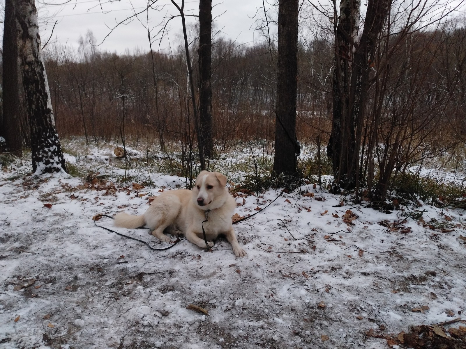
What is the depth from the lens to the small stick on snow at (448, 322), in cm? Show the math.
Edge pixels: (437, 325), (461, 319)
True size across the view ≈ 19.5 cm
Apparent size = √((461 - 437)² + (325 - 319)²) = 25 px
Focal length ≈ 280 px
Depth = focal length · true size / apparent size = 280 · 19.5 / 25 = 218.4 cm
